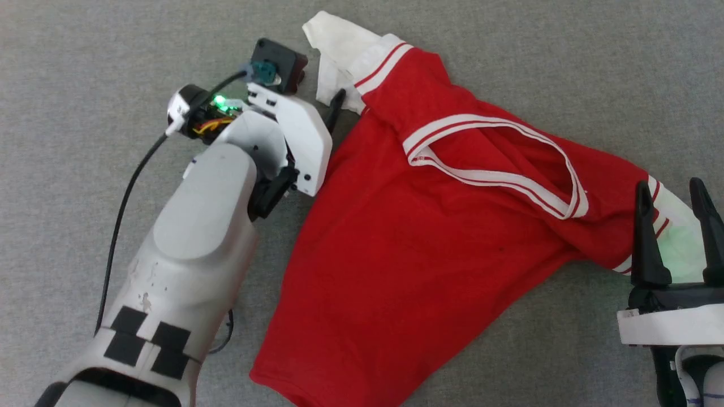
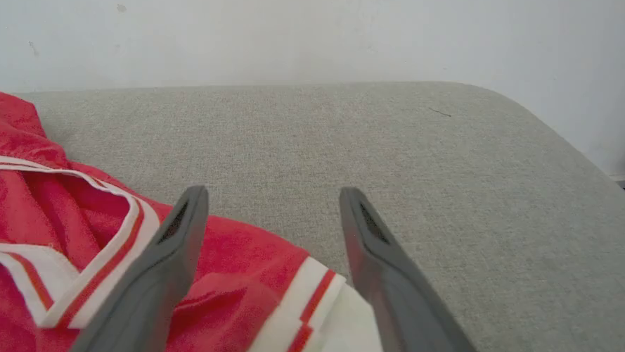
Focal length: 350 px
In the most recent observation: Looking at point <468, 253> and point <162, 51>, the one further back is point <162, 51>.
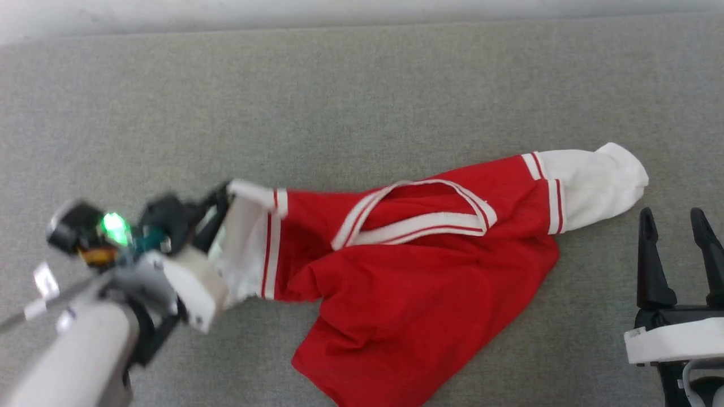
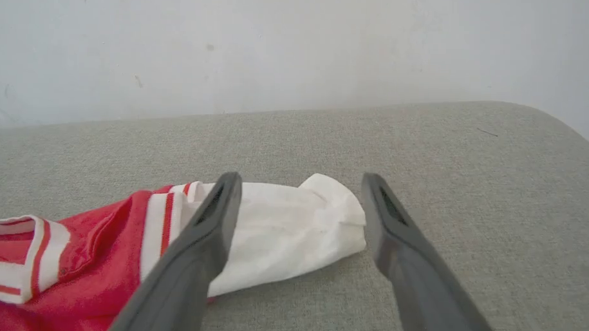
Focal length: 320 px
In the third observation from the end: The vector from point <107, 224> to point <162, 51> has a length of 0.327m.
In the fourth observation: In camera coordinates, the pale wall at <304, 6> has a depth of 0.407m.
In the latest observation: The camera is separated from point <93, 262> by 0.169m.
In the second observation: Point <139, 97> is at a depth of 0.309m.
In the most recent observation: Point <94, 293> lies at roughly 0.159m from the camera.
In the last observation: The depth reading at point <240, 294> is 0.190m.
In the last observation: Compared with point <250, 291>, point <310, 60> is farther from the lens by 0.267m.
